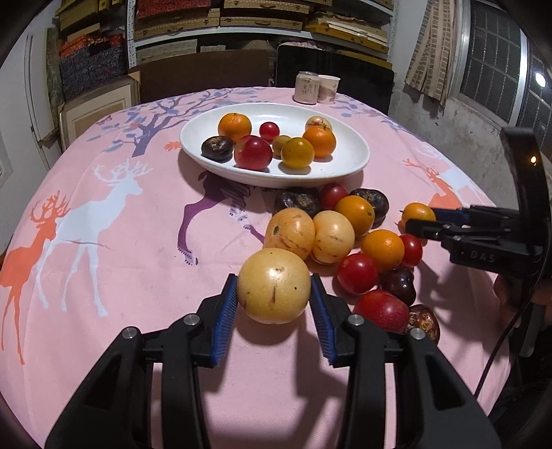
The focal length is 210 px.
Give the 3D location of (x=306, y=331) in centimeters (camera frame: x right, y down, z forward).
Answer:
(2.2, 6.8, 12.7)

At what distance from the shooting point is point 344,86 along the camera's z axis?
120.8cm

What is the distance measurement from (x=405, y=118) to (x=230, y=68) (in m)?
1.40

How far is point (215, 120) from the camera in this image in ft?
0.99

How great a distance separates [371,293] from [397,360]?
59mm

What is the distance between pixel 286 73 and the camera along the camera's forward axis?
1.07 metres

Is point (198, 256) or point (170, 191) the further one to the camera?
point (170, 191)

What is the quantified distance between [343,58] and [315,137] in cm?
138.6

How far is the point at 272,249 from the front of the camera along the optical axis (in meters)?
0.12

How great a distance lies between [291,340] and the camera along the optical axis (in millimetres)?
122

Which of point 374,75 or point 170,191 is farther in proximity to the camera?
point 374,75

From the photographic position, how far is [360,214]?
16.2 cm

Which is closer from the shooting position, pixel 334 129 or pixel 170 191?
pixel 170 191

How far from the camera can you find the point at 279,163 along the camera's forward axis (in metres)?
0.25

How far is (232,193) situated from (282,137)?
0.10m

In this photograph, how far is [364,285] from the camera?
13.2cm

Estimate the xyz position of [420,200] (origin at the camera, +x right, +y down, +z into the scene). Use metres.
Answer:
(0.200, -0.037, 0.235)

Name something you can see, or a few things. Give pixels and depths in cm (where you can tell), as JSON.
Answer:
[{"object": "white oval plate", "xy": [348, 162]}, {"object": "pale yellow round fruit", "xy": [273, 286], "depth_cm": 10.2}, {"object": "paper cup", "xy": [328, 89], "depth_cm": 48.6}, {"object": "drink can", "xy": [305, 88], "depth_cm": 46.6}]
